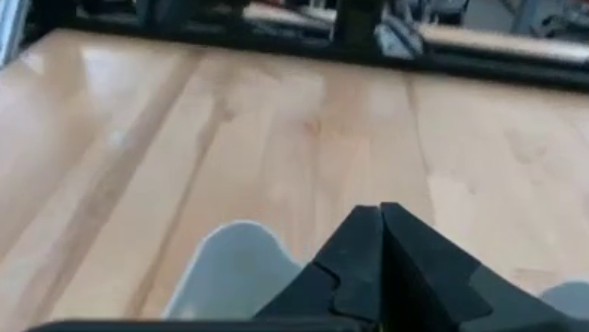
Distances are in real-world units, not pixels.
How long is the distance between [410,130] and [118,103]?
273mm

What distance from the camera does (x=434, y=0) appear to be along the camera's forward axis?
1987 millimetres

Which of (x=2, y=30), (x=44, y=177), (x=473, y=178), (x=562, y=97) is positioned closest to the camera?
(x=44, y=177)

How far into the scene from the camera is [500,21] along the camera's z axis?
2.802m

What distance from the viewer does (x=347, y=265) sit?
0.074 m

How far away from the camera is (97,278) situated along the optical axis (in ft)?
0.968

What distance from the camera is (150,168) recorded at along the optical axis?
381mm

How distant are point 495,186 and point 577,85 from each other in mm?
263

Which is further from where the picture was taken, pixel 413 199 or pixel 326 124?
pixel 326 124

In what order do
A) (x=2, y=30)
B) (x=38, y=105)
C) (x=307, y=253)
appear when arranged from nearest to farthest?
(x=307, y=253) < (x=38, y=105) < (x=2, y=30)

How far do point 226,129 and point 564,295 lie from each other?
0.298 m

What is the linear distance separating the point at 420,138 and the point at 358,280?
1.313ft

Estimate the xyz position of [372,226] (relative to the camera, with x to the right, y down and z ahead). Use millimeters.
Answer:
(15, 11, 89)

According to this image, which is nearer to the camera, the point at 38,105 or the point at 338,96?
the point at 38,105

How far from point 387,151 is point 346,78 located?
5.49 inches

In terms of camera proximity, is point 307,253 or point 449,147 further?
point 449,147

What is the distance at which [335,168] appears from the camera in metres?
0.401

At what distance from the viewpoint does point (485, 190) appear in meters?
0.394

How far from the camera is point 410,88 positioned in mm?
529

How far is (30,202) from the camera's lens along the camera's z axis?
1.119ft

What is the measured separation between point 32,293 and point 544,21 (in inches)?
137.25

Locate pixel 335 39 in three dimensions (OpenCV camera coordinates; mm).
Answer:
(50, -151, 567)

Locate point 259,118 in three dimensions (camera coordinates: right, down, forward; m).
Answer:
(-0.032, -0.044, 0.452)
